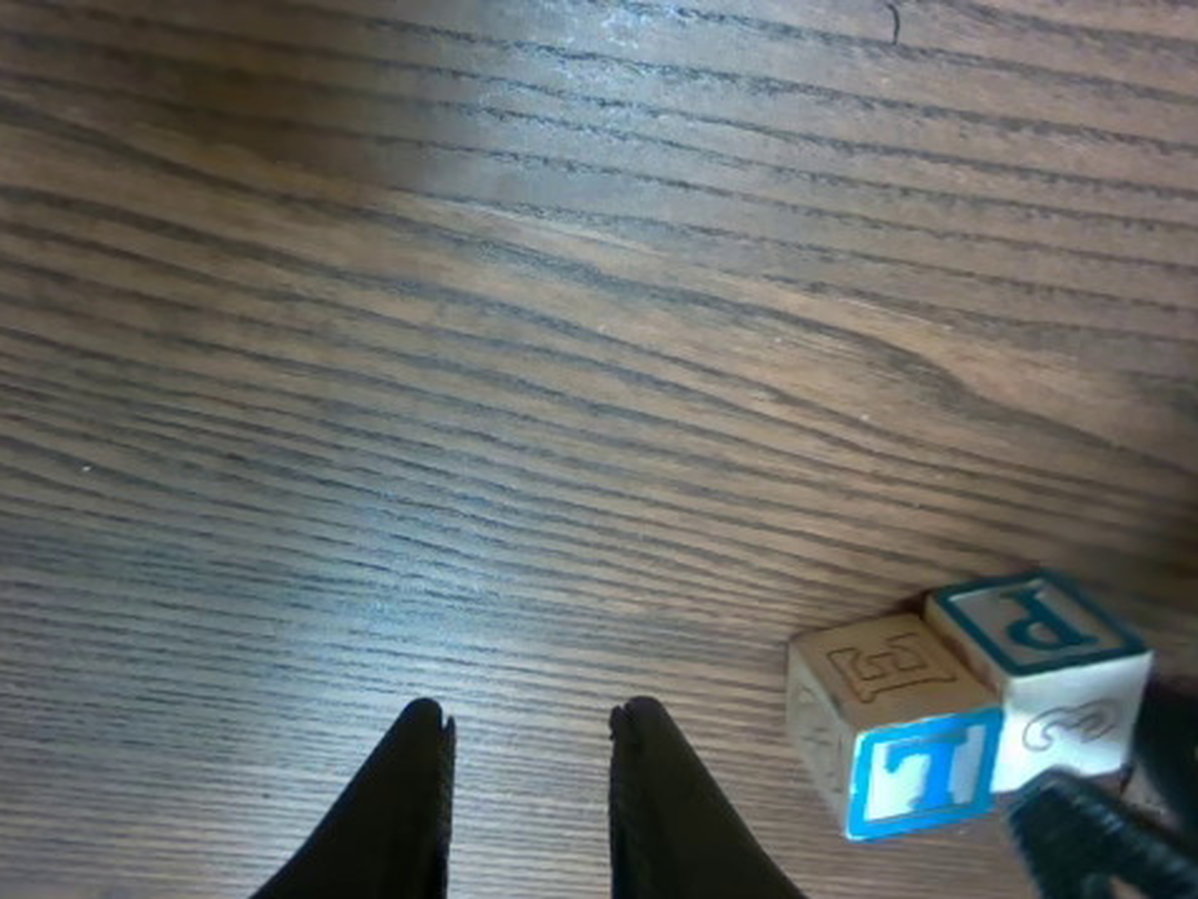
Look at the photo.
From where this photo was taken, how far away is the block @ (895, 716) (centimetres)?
15.3 cm

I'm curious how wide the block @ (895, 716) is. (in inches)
1.6 in

